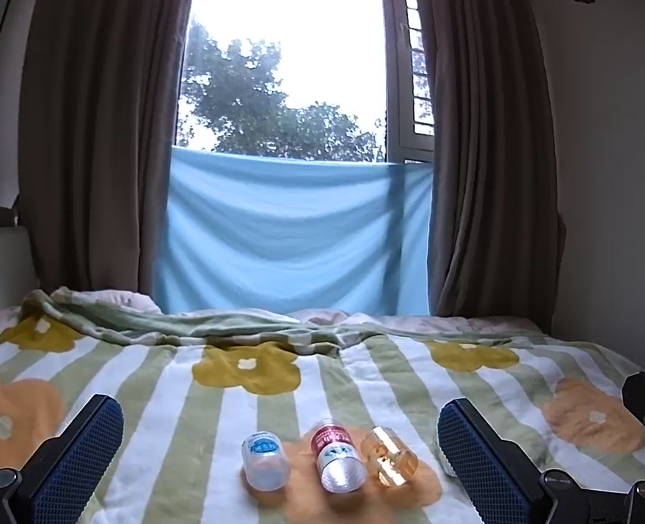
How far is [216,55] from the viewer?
56.66 inches

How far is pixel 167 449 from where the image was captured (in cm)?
50.6

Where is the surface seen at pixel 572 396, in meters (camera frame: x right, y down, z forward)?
(0.600, 0.296, 0.707)

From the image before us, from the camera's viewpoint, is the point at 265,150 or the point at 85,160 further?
the point at 265,150

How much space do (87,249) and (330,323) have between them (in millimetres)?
919

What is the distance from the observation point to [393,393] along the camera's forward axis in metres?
0.78

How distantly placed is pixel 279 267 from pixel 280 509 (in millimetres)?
1103

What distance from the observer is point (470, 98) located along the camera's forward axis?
134.7cm

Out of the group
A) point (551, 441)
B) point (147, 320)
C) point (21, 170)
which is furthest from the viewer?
point (21, 170)

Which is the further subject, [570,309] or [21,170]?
[570,309]

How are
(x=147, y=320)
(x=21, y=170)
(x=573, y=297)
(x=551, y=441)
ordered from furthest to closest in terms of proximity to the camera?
1. (x=573, y=297)
2. (x=21, y=170)
3. (x=147, y=320)
4. (x=551, y=441)

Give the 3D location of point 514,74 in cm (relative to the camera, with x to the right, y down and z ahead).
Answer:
(85.3, -83.2, 135.1)

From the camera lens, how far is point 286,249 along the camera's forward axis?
1470 mm

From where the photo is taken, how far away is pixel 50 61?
1.14 meters

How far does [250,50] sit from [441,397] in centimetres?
152.9

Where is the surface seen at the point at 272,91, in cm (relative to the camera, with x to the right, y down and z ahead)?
(-20.0, -73.1, 149.0)

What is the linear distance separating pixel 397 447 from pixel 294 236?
1054 millimetres

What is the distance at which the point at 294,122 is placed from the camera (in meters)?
1.51

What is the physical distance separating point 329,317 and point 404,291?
430 mm

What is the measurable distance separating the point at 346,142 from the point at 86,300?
3.839 feet

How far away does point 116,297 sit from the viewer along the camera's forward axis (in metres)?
1.04

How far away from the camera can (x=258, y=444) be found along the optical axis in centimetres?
47.6

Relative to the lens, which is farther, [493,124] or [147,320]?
[493,124]
